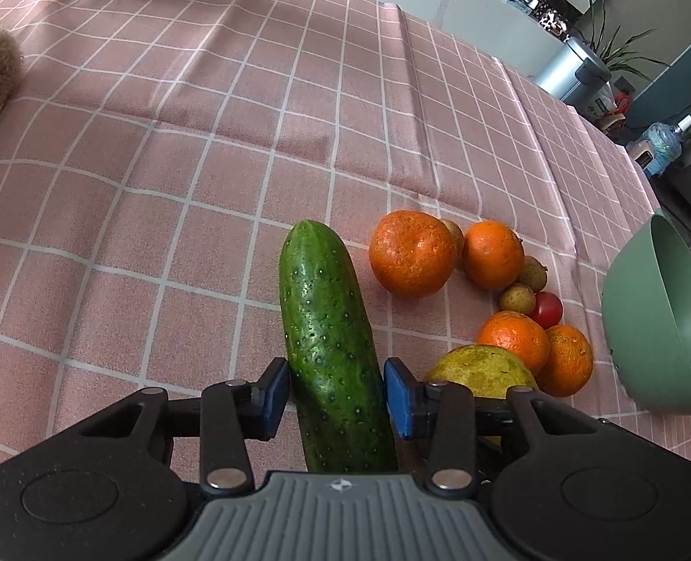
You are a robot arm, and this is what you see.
Operator: Has the surface at [234, 126] got more than 0.44 m of space between it and the camera? Return a boolean.
Robot: false
Operator: Has the surface at [135, 222] got more than 0.094 m of space between it and the camera? Return a boolean.
Robot: true
Operator: Has the surface at [119, 291] got more than 0.096 m of space between it and the camera? Return a boolean.
Robot: true
Operator: Has the surface at [598, 53] got more than 0.7 m of space between it and the camera? Return a boolean.
Robot: true
Operator: Has the surface at [179, 350] got more than 0.066 m of space between it and the camera? Return a boolean.
Robot: true
Operator: Has the surface at [431, 69] got more than 0.7 m of space between it and the camera? Return a boolean.
Robot: false
